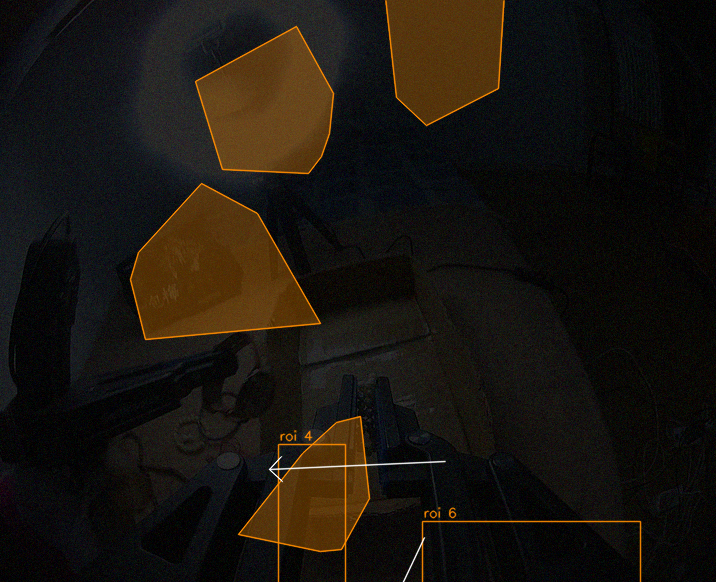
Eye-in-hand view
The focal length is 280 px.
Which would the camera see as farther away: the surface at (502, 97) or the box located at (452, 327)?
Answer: the surface at (502, 97)
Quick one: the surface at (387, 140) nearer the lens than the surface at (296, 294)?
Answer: no
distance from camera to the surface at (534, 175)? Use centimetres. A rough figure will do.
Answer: about 132 cm
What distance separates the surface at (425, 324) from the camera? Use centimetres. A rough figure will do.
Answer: about 32 cm
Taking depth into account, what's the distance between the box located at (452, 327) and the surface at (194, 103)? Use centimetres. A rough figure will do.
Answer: about 40 cm
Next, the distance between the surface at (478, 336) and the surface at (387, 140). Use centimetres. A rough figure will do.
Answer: about 110 cm
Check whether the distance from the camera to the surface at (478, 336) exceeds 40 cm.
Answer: no
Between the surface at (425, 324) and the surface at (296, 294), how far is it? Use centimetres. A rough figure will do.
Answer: about 16 cm
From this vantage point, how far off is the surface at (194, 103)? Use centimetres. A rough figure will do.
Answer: about 22 cm
